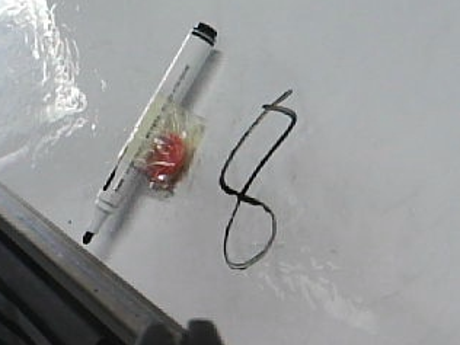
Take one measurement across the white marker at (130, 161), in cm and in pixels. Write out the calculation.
Real size ≈ 14.7 cm
Edges: (84, 243), (209, 26)
Size in pixels = √((209 - 84)² + (243 - 26)²) = 250 px
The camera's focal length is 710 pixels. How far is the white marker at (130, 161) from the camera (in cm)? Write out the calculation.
Depth = focal length · real size / size in pixels = 710 · 14.7 / 250 = 41.7 cm
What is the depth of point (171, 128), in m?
0.397
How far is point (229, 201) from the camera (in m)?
0.362
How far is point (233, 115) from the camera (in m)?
0.380
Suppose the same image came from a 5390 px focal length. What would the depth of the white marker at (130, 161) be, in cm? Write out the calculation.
Depth = focal length · real size / size in pixels = 5390 · 14.7 / 250 = 316.9 cm
